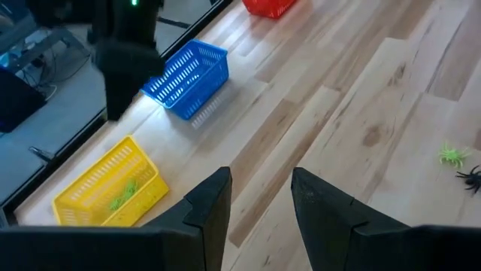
Is the yellow basket at [83, 203] at a distance of less than 20 cm from the tips of the gripper fingers? No
what sideways move puts the gripper in line with the blue basket at [167, 89]? Left: 16.4 cm
Say how far the tool tip is from the green spider at [453, 156]. 29.9 cm
